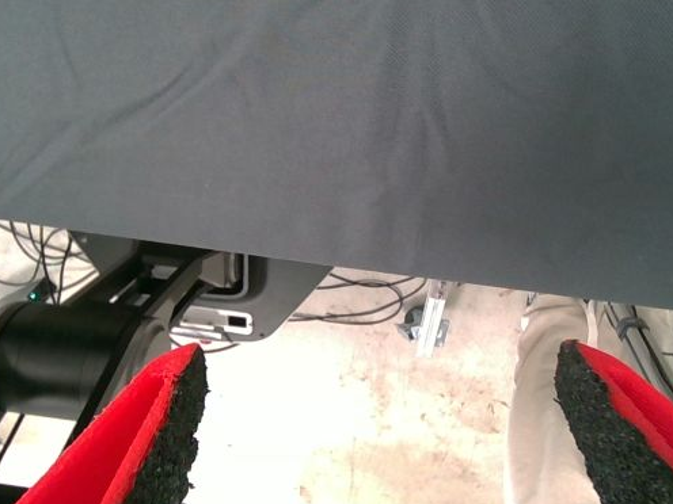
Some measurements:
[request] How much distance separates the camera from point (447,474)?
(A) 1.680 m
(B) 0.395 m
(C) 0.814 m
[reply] A
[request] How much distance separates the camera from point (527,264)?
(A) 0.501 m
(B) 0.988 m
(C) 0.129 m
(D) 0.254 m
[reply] D
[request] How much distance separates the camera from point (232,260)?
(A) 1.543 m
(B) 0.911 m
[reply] B
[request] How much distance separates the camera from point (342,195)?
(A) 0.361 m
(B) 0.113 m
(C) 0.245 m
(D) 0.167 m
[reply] C
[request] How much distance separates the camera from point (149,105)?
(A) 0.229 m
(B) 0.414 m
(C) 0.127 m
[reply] A
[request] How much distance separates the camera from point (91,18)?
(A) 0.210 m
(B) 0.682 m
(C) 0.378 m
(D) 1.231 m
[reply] A
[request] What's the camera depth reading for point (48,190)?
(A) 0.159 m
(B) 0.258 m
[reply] B
